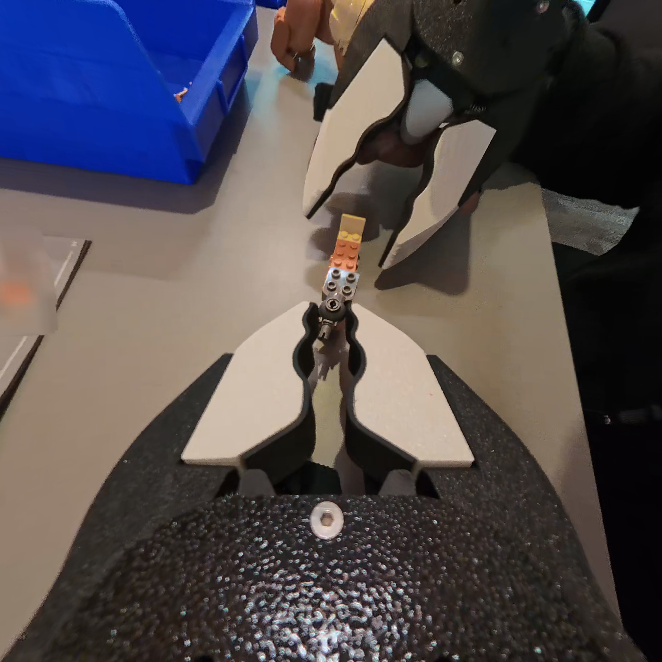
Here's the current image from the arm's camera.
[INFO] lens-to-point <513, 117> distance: 5.9 inches
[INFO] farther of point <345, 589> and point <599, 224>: point <599, 224>
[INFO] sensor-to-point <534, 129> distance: 9.5 inches
